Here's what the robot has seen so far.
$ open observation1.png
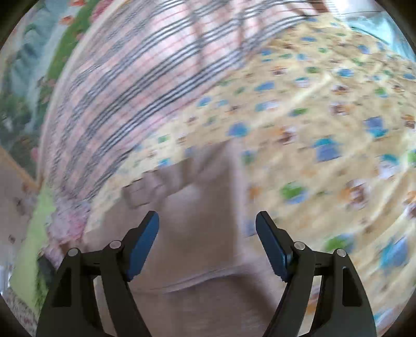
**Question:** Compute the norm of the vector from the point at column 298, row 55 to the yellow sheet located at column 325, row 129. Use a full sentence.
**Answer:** Going straight from the point at column 298, row 55 to the yellow sheet located at column 325, row 129 covers 207 mm.

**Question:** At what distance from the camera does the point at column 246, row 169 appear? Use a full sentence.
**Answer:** Looking through the camera, the point at column 246, row 169 is about 201 mm away.

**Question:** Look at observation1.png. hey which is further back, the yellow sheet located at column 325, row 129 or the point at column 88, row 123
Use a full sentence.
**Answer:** Given the yellow sheet located at column 325, row 129 and the point at column 88, row 123, the farther one from the lens is the point at column 88, row 123.

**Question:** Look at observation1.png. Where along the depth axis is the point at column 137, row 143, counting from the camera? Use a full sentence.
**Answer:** The point at column 137, row 143 has a depth from the camera of 472 mm.

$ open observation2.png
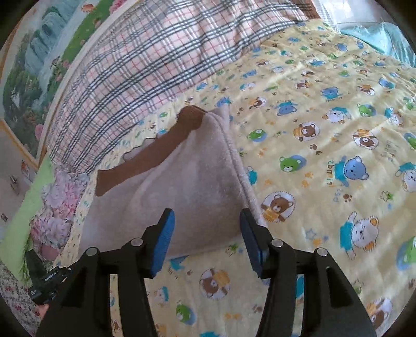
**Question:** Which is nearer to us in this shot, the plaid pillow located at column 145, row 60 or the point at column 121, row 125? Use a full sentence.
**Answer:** Of the plaid pillow located at column 145, row 60 and the point at column 121, row 125, the lower depth value goes to the plaid pillow located at column 145, row 60.

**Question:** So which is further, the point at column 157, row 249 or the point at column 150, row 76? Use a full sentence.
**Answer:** Between the point at column 157, row 249 and the point at column 150, row 76, the greater distance from the camera belongs to the point at column 150, row 76.

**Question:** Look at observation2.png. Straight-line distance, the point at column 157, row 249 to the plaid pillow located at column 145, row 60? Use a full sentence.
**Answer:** Taking depth into account, the point at column 157, row 249 and the plaid pillow located at column 145, row 60 are 497 mm apart.

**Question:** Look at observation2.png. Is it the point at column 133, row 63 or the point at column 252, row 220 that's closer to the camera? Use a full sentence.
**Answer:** From the camera's viewpoint, the closer of the point at column 133, row 63 and the point at column 252, row 220 is the point at column 252, row 220.

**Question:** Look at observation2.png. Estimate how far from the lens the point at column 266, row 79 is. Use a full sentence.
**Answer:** The camera sees the point at column 266, row 79 at a depth of 265 mm.

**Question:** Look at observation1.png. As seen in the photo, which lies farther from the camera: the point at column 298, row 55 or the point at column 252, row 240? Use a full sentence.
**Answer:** Between the point at column 298, row 55 and the point at column 252, row 240, the one lying at greater depth is the point at column 298, row 55.

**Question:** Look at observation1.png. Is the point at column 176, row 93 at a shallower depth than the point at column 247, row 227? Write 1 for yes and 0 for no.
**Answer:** 0

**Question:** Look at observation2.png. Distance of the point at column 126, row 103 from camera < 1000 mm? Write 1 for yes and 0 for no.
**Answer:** 1

